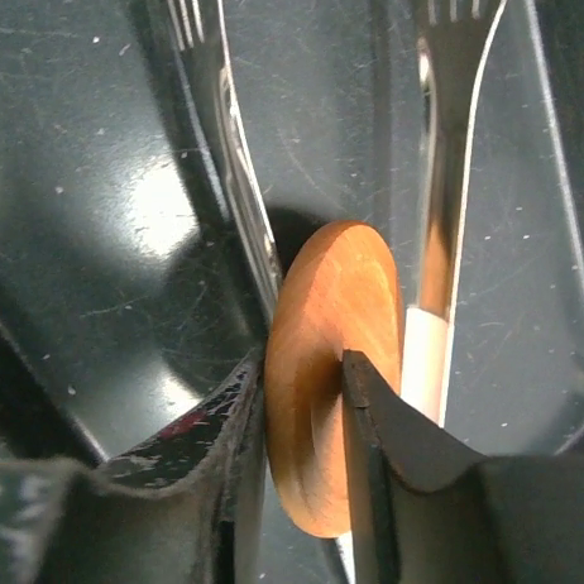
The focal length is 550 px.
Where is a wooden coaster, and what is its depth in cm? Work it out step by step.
Location: (340, 300)
Opposite edges: (332, 224), (332, 536)
Span in the image = 536 − 224 = 312 px
Physical span ≈ 8.1 cm
Depth = focal length × physical span ÷ span in the image = 550 × 8.1 ÷ 312 = 14.3 cm
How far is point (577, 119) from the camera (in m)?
0.221
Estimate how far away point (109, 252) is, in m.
0.150
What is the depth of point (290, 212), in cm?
17.5
